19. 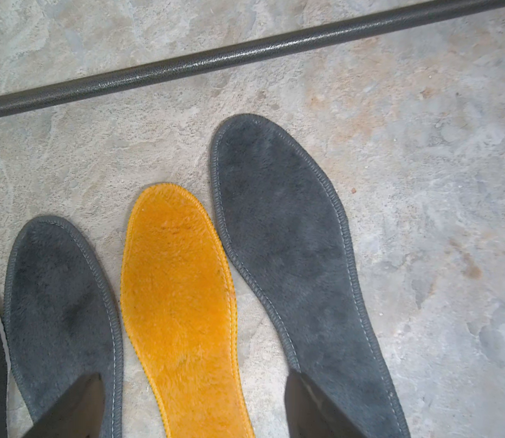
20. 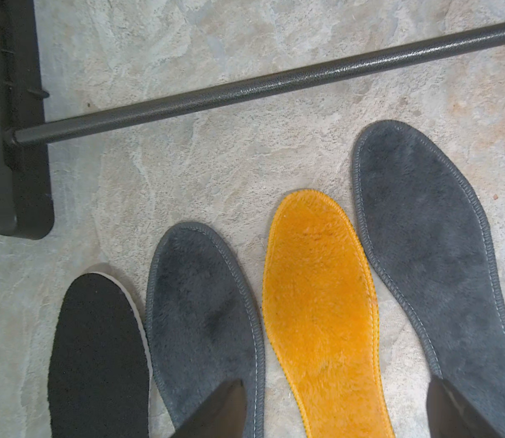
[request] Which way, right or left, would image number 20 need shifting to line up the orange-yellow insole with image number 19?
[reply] Left.
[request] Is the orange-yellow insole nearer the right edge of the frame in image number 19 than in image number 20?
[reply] No.
